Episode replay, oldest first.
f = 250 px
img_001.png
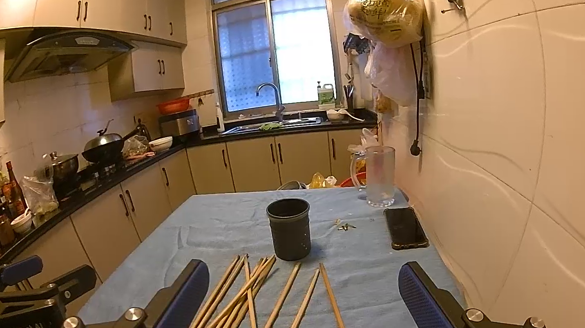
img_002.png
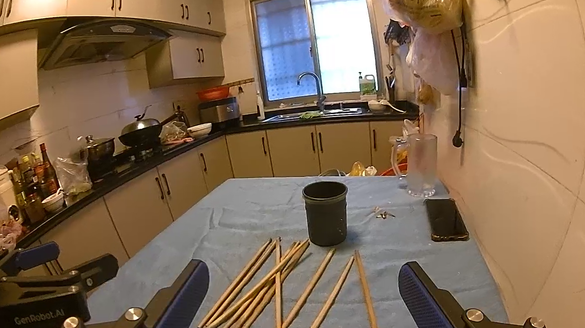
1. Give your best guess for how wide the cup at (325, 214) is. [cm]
~7.2 centimetres
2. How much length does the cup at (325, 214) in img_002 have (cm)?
~12.7 centimetres
